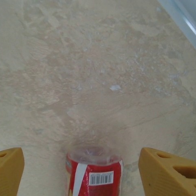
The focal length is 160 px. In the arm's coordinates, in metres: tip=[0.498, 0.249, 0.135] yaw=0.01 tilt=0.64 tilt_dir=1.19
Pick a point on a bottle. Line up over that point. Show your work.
Bottle: pixel (93, 176)
Spot straight below the gripper: (57, 134)
Offset right in the picture ≈ 0.027 m
Offset up in the picture ≈ -0.034 m
Picture right, in the arm's axes = (cos(yaw), sin(yaw)) = (cos(0.01), sin(0.01)) = (1.000, 0.010)
Picture up, in the arm's axes = (-sin(yaw), cos(yaw)) = (-0.010, 1.000)
Move = offset right · picture right + offset up · picture up = 0.027 · (1.000, 0.010) + (-0.034) · (-0.010, 1.000) = (0.027, -0.034) m
Target = tip + move = (0.498, 0.249) + (0.027, -0.034) = (0.525, 0.215) m
Distance to move = √(0.027² + (-0.034)²) = 0.043 m
Lined up before moving (within 0.02 m)? 0.043 ≥ 0.02, so no
